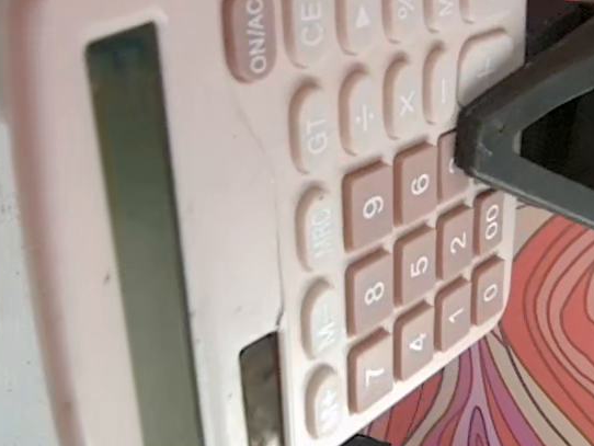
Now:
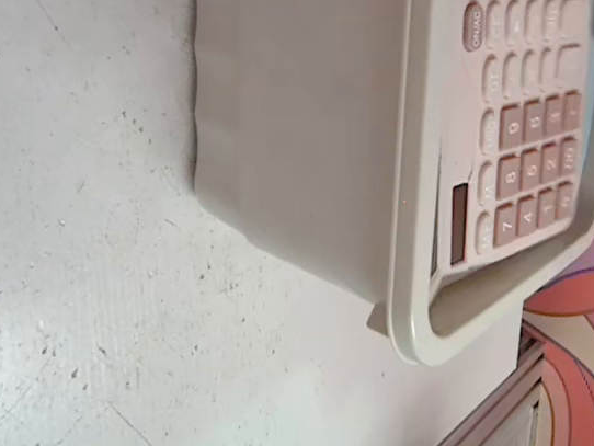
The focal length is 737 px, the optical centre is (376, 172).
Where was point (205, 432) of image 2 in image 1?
out of view
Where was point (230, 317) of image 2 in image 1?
[5, 242]
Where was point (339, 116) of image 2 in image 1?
out of view
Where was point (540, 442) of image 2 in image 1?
hidden
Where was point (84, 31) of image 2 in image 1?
out of view
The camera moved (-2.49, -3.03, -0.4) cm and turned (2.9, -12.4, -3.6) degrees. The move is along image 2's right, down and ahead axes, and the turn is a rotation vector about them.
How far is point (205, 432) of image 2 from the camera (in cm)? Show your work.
Match in image 1: out of view, so can't triangulate
Estimated depth ~ 39.9 cm
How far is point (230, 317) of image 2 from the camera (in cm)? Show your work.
Match in image 1: (5, 242)
Lens distortion: small, but non-square pixels can throw off triangulation
Estimated depth ~ 39.8 cm
